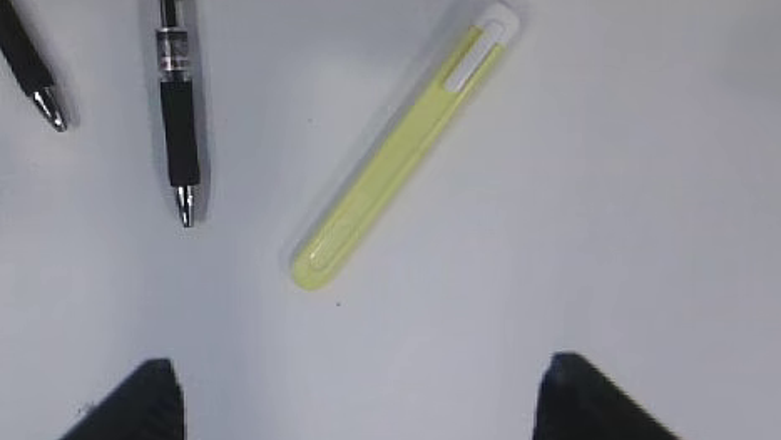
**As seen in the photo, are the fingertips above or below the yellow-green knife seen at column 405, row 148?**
Below.

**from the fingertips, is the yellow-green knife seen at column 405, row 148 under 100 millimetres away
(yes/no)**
No.

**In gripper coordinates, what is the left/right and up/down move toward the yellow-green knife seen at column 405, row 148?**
21 millimetres right and 33 millimetres down.

